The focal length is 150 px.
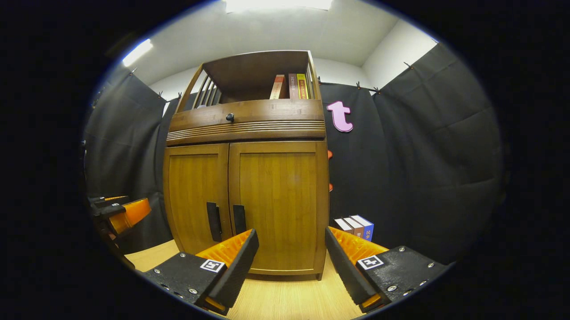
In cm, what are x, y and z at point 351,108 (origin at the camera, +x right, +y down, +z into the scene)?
(53.1, -51.1, 100.5)

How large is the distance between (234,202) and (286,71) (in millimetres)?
809

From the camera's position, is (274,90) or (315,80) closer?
(315,80)

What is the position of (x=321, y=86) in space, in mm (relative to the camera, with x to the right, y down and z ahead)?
(305, -762, 1055)

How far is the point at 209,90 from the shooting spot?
751 mm

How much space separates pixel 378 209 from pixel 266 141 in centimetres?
96.9

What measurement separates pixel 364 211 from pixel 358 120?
78.4 cm

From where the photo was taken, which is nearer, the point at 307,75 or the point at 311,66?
the point at 311,66

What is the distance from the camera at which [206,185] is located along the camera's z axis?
0.397m

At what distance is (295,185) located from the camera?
38.6cm

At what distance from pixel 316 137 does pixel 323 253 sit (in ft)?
1.346

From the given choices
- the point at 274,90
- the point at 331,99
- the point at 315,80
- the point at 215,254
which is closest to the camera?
the point at 215,254

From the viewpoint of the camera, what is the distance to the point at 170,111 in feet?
3.370

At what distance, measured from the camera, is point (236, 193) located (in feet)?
1.277

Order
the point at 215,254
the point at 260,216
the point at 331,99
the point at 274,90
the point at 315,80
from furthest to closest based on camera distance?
the point at 331,99
the point at 274,90
the point at 315,80
the point at 260,216
the point at 215,254

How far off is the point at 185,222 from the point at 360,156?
109.1 centimetres

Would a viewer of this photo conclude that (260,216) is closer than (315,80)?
Yes

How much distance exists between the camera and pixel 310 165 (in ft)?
1.284

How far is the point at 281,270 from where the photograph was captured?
35.4 cm

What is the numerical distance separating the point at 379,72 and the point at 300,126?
6.767 feet

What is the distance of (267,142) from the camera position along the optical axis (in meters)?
0.401

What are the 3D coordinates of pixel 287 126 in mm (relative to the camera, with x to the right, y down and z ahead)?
(2, -125, 410)

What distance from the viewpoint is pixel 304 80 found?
615 mm
